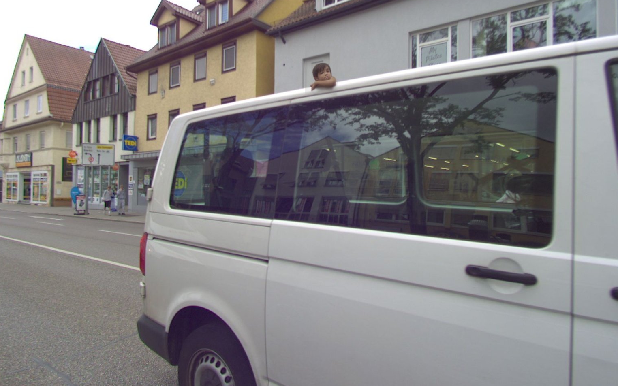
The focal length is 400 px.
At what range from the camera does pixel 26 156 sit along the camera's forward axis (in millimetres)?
34428

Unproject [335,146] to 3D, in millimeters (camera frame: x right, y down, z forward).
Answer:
(113, -196, 1773)

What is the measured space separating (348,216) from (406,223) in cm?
53

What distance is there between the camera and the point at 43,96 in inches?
1298

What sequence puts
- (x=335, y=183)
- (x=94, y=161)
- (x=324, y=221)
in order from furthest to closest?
(x=94, y=161)
(x=324, y=221)
(x=335, y=183)

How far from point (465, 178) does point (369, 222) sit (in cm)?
207

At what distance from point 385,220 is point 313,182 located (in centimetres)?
171

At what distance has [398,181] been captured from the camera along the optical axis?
5.26ft

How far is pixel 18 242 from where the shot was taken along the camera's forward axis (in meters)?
10.1

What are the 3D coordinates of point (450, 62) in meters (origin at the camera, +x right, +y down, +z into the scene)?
(0.48, -0.43, 1.41)

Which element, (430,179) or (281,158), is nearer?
(430,179)

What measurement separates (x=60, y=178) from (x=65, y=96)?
22.9 feet

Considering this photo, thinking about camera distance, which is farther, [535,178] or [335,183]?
[335,183]

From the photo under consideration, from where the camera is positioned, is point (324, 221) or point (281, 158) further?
point (324, 221)

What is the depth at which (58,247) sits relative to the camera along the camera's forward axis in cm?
929

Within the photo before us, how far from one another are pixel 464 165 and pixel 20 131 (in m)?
43.9

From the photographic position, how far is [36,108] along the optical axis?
3371 centimetres

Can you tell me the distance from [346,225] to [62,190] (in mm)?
35465

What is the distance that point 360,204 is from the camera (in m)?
3.59

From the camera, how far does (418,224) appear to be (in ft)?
11.0

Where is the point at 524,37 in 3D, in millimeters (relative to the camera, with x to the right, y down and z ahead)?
(737, -521, 1440)

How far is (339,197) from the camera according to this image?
3.69 meters

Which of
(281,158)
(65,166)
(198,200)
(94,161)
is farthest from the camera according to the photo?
(65,166)
